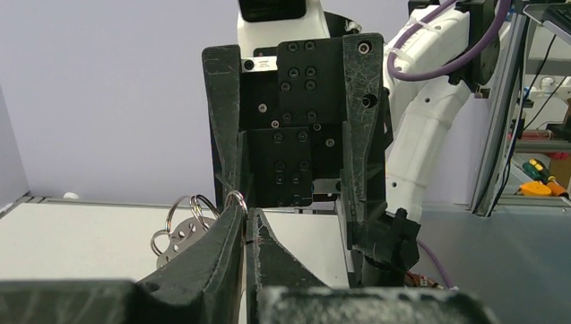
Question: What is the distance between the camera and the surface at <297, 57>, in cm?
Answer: Approximately 22.2 centimetres.

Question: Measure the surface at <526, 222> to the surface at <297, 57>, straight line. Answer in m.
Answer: About 0.774 metres apart.

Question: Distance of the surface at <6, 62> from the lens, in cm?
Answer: Somewhere near 78.9 centimetres.

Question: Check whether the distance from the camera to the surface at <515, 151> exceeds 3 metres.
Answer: no

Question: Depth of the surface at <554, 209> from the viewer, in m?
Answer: 0.860 metres, roughly.

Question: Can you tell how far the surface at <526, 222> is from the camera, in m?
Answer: Somewhere near 0.805 metres.

